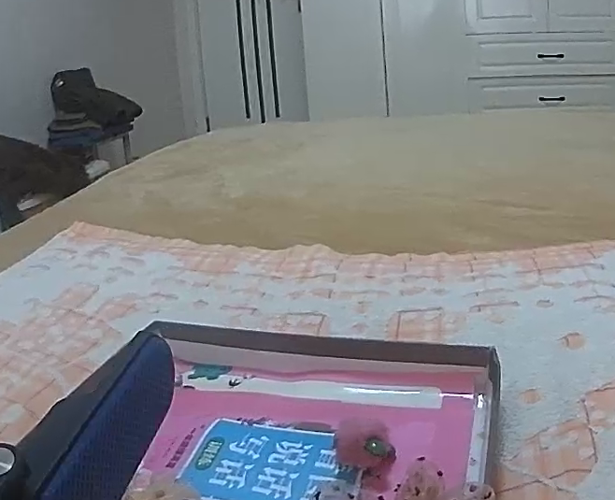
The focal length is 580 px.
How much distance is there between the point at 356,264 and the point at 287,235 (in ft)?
0.586

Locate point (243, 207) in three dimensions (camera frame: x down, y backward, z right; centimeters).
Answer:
(-6.9, -96.4, -10.8)

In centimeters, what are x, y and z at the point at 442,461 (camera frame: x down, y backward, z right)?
(14.2, -35.7, 8.5)

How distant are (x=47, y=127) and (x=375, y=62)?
1.584 m

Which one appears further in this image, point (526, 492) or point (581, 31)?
point (581, 31)

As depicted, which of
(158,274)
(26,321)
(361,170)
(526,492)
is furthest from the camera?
(361,170)

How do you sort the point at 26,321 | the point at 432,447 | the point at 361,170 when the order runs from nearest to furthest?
1. the point at 432,447
2. the point at 26,321
3. the point at 361,170

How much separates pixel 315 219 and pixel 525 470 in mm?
581

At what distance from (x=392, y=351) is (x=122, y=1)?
117.36 inches

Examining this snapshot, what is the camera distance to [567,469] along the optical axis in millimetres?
320

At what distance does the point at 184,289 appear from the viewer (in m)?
0.661

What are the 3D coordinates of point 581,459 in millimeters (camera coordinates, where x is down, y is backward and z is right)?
(141, -324, 170)

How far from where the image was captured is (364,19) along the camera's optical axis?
8.471ft

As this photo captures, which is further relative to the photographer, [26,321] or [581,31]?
[581,31]

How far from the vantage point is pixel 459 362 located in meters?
0.426

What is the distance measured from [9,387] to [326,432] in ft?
0.991

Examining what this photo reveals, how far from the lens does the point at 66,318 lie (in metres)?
0.611

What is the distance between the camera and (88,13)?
8.375 ft

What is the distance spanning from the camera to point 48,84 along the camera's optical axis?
2.348m

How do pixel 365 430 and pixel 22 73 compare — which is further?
pixel 22 73

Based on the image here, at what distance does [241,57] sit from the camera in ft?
11.028

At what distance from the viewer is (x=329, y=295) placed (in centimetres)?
60.0

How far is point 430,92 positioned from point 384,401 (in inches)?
95.09
